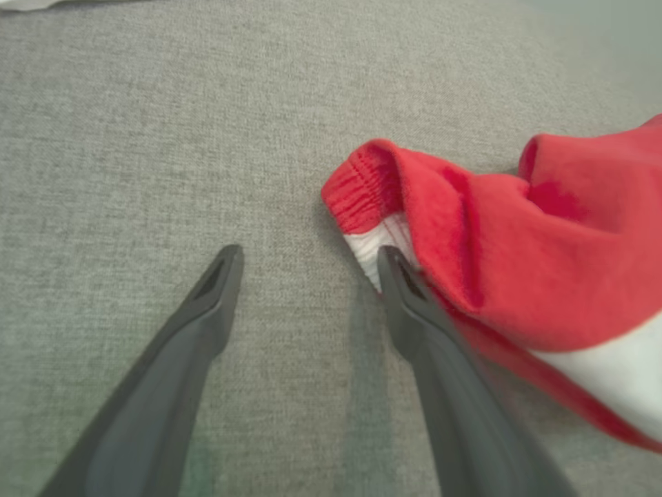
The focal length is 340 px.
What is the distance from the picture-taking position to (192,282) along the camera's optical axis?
9.1 centimetres

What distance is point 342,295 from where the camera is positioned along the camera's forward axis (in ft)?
0.350

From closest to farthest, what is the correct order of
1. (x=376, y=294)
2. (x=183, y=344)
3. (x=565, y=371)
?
1. (x=183, y=344)
2. (x=565, y=371)
3. (x=376, y=294)

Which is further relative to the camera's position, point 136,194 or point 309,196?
point 309,196

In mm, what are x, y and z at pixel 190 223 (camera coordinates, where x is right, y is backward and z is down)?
(-42, -98, -8)

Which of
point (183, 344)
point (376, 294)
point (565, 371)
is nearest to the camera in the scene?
point (183, 344)

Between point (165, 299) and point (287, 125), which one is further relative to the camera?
point (287, 125)

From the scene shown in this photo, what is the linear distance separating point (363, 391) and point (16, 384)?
0.285 ft

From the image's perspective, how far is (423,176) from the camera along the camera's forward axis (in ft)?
0.340

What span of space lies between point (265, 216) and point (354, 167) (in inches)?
1.25

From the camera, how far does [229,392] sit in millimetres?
86

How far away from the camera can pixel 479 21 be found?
223 mm

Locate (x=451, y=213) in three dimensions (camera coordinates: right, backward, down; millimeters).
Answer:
(37, -107, -11)

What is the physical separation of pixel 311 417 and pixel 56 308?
7.1 cm

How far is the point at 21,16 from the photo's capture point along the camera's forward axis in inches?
4.10

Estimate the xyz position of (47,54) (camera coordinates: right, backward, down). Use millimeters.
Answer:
(-97, -102, -67)

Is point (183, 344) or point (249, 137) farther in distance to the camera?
point (249, 137)

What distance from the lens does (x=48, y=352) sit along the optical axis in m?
0.074

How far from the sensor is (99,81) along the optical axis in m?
0.105

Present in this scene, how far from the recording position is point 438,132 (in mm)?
154

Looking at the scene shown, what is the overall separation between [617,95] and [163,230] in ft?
1.041

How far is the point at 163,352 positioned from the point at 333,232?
0.065 m
